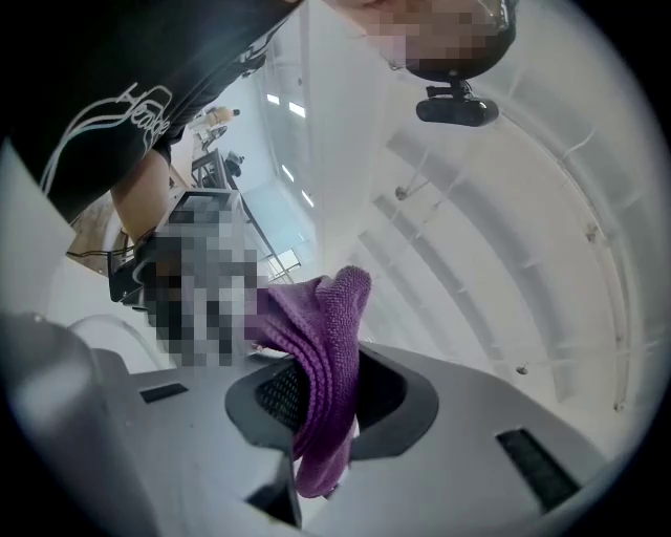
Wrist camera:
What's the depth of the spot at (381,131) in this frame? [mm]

I'd estimate 2237 millimeters.

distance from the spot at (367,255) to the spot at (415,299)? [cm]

About 208.0 centimeters apart.

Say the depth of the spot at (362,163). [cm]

Estimated at 277.8 centimeters.

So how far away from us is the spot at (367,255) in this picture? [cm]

Looks like 525.5 centimeters.

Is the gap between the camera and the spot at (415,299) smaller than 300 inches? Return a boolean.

true

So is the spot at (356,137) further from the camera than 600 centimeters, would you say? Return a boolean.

false

